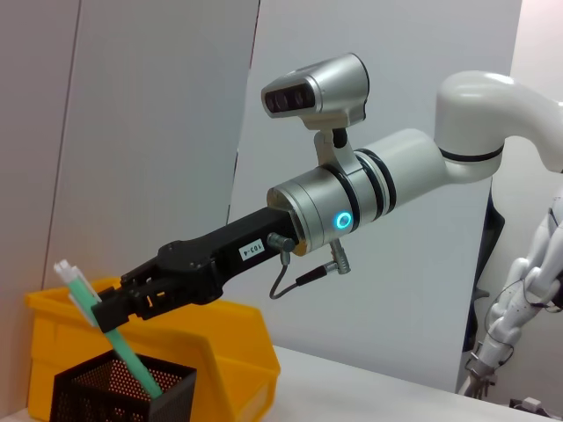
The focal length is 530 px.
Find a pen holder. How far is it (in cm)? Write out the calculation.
Location: (97, 390)
Endpoints: (54, 386), (193, 386)
Span in pixels = 193 - 54 = 139 px
Actual span ≈ 9.4 cm
Distance = focal length · actual span / span in pixels = 530 · 9.4 / 139 = 35.8 cm
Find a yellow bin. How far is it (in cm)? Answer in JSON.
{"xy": [220, 338], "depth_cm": 57.8}
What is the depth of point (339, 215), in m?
0.429
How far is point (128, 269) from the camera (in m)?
0.658
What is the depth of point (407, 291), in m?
0.827
